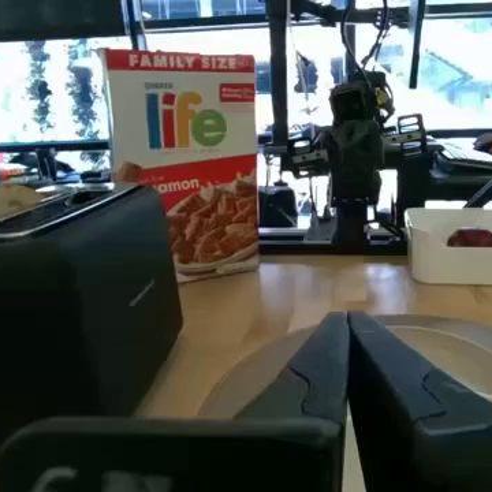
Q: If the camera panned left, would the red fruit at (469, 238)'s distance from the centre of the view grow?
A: yes
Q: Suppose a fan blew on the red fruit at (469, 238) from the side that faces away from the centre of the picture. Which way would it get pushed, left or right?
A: left
